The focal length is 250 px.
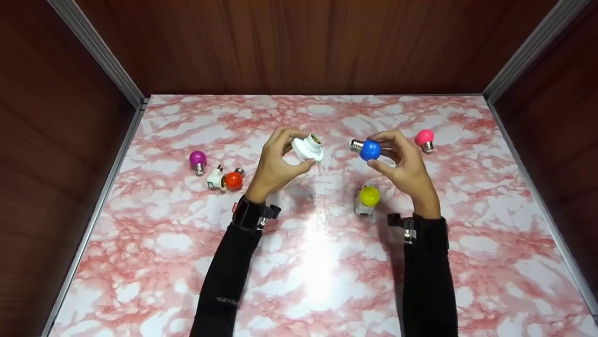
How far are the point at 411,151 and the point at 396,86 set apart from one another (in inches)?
18.35

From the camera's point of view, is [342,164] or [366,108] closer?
[342,164]

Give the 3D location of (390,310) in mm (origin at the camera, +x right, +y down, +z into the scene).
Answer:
(199, 288, 508)

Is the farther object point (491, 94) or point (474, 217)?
point (491, 94)

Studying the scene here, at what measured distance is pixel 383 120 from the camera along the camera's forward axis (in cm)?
76.0

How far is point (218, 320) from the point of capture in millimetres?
432

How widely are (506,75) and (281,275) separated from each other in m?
0.883

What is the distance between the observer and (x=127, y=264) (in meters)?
0.562

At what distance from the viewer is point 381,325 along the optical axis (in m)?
0.498

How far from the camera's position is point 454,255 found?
1.838 feet

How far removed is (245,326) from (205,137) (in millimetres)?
505

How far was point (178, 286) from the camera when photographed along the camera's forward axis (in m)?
0.538

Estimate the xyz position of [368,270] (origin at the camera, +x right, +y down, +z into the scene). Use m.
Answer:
(0.164, 0.221, 0.545)

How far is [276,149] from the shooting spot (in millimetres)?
465

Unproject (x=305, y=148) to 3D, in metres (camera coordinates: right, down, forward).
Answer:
(0.023, -0.043, 0.488)

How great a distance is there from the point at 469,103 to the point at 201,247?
2.946 feet

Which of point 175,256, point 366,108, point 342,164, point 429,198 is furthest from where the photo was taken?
point 366,108

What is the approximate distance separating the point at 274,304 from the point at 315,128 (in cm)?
48.1

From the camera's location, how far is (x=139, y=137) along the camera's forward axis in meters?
0.742

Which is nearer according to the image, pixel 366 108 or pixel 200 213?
pixel 200 213

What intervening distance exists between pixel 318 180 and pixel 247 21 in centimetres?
45.5

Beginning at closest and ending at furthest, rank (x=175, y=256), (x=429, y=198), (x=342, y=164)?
1. (x=429, y=198)
2. (x=175, y=256)
3. (x=342, y=164)

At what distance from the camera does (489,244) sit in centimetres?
57.0
